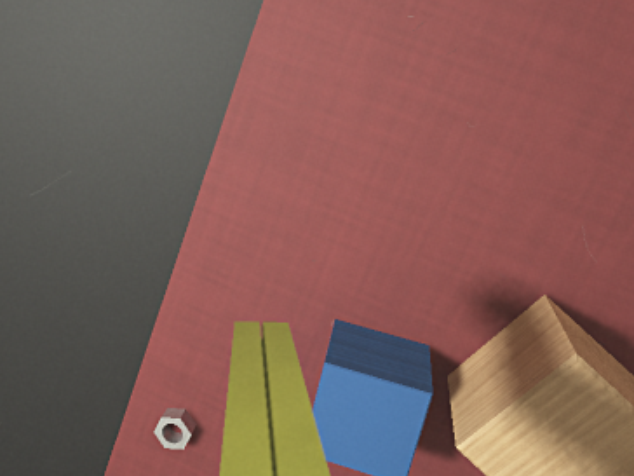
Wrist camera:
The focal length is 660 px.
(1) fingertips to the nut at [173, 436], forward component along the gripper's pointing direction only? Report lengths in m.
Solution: 0.107
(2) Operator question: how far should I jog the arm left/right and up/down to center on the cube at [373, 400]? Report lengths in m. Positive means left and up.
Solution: (-0.045, -0.073)
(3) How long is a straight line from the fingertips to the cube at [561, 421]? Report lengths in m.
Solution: 0.124
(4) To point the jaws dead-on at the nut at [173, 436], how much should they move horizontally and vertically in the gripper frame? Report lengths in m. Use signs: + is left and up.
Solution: (+0.036, -0.136)
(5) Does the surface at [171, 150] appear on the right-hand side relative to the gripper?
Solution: no
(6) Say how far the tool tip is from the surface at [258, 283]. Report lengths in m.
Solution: 0.129
